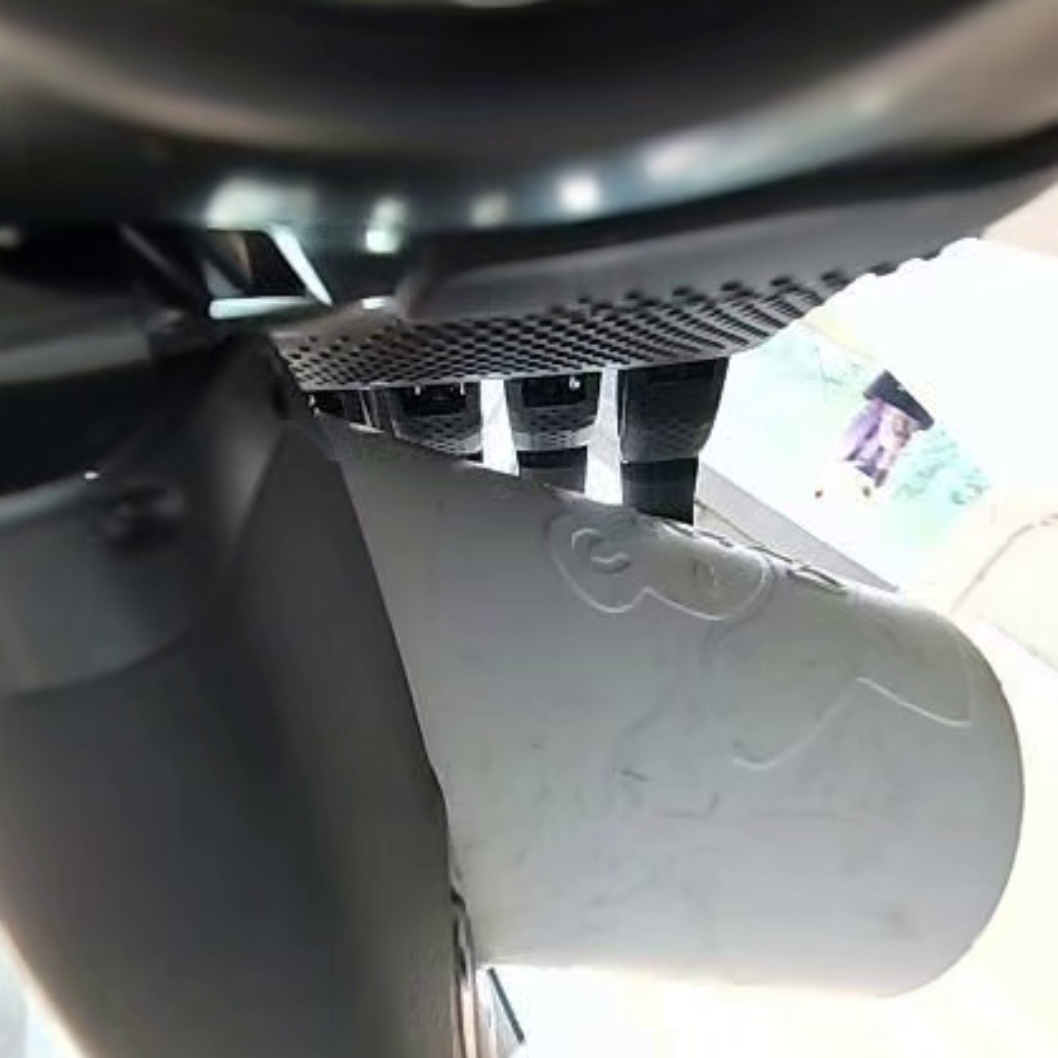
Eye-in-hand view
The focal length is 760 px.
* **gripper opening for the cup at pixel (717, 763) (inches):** 1.9
